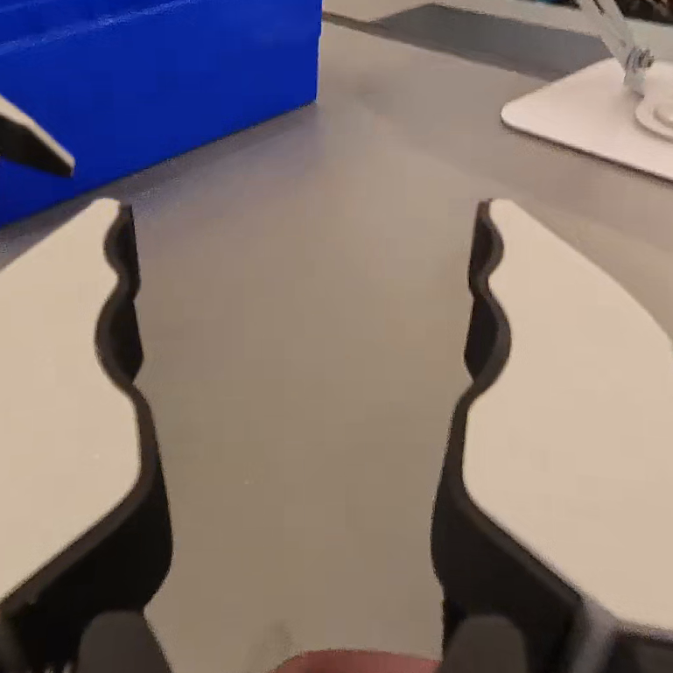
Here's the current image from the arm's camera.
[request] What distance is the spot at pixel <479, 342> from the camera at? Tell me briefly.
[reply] Approximately 104mm.
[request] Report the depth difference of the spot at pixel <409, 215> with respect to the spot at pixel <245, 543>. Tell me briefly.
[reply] About 154mm further away.
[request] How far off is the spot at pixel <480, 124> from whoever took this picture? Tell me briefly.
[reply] 485mm from the camera.
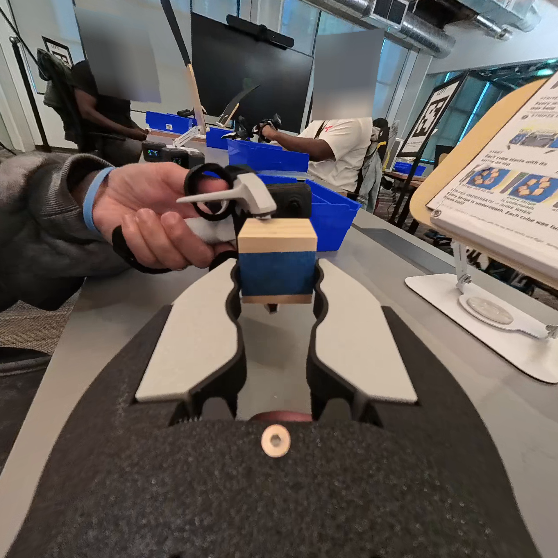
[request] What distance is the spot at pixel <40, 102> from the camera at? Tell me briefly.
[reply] Approximately 3312mm.
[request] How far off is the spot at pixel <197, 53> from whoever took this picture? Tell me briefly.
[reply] 2943mm from the camera.
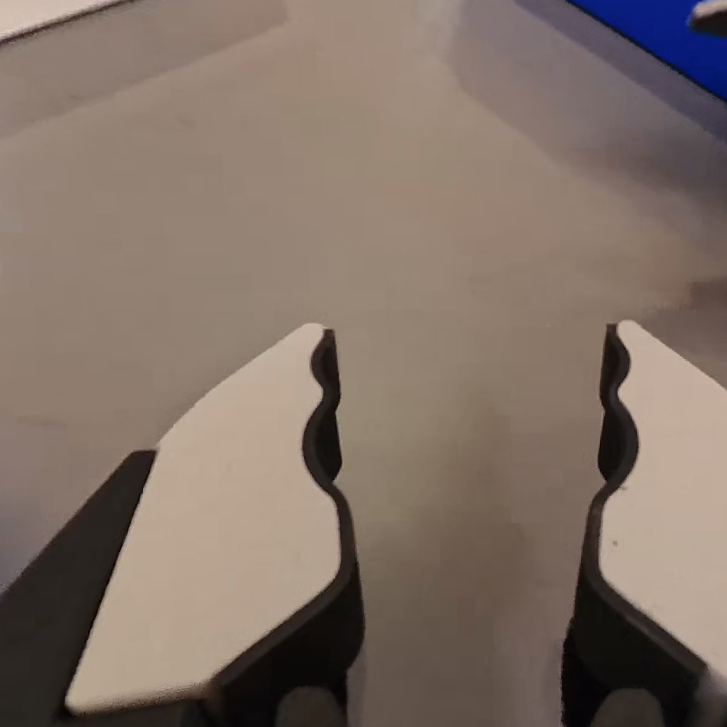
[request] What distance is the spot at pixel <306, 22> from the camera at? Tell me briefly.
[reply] Approximately 378mm.
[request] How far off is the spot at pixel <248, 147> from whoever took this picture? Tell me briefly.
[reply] 326mm from the camera.
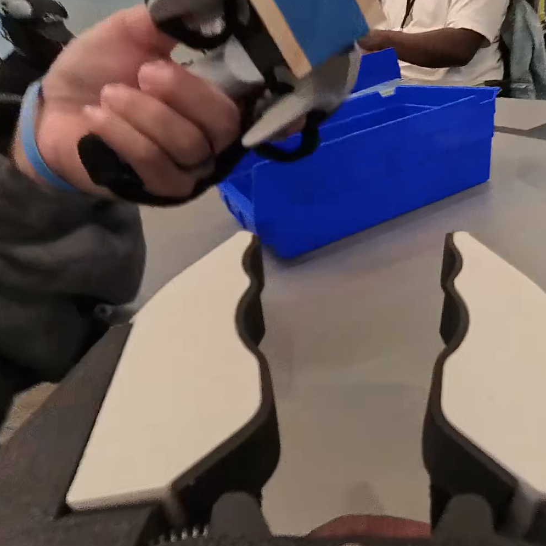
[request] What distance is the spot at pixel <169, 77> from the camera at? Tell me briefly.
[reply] Approximately 230mm.
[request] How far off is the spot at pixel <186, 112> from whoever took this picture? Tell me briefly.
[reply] 237mm from the camera.
